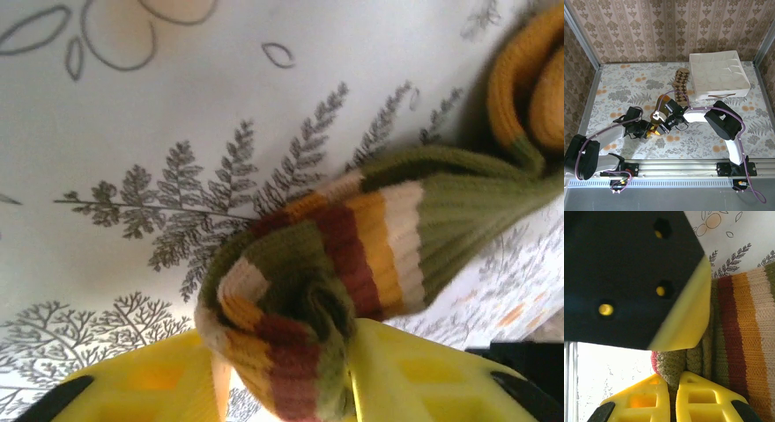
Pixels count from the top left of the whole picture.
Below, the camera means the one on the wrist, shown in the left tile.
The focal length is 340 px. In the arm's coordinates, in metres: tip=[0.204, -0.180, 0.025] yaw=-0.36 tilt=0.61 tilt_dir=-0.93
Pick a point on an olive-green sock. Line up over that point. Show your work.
Olive-green sock: at (352, 238)
Where the gripper would land: (291, 336)
Offset right in the image ≈ 0.021 m
Offset up in the image ≈ 0.024 m
Image right, in the arm's axes = (cos(yaw), sin(yaw)) = (cos(-0.36), sin(-0.36)) = (0.936, -0.352)
Image up, in the arm's axes = (-sin(yaw), cos(yaw)) = (0.352, 0.936)
Move = offset right × image right + offset up × image up = 0.021 × (0.936, -0.352) + 0.024 × (0.352, 0.936) = (0.028, 0.015) m
Target = tip + move = (0.204, -0.180) + (0.028, 0.015) = (0.232, -0.165) m
Length of the move = √(0.028² + 0.015²) = 0.032 m
Lined up already (within 0.02 m)? 0.032 ≥ 0.02, so no
